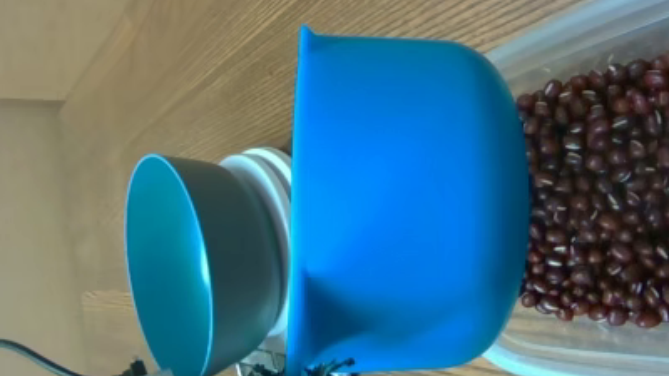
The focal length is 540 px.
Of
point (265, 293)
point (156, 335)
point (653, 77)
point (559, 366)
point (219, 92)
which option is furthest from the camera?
point (219, 92)

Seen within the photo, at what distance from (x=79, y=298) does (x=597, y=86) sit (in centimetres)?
107.4

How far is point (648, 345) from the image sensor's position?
0.211 metres

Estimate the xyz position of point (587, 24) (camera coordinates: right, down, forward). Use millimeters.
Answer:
(76, -49, 168)

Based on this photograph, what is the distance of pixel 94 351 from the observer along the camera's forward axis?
3.228ft

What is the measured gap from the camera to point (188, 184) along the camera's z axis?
1.082 ft

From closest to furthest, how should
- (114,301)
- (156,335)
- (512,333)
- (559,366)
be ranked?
(559,366) < (512,333) < (156,335) < (114,301)

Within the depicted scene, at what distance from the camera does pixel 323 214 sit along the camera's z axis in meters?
0.094

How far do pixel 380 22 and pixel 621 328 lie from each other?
21.2 cm

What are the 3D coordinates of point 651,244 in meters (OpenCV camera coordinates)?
(0.108, 0.020, 0.190)

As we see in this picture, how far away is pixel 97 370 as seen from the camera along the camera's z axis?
0.972 meters

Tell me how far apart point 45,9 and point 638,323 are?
0.718 meters

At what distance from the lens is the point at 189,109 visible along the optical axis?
565 mm

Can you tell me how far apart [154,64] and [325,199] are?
1.969 ft

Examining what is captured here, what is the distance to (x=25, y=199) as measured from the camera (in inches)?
38.93

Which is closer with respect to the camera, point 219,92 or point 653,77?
point 653,77

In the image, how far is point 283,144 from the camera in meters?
0.427

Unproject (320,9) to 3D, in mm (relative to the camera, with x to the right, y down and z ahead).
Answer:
(-10, -124, 379)

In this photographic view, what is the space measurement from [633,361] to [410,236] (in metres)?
0.171

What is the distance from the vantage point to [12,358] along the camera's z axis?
963 mm

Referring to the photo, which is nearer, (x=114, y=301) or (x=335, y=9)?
(x=335, y=9)

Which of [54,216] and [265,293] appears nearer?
[265,293]

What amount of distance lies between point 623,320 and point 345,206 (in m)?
0.151
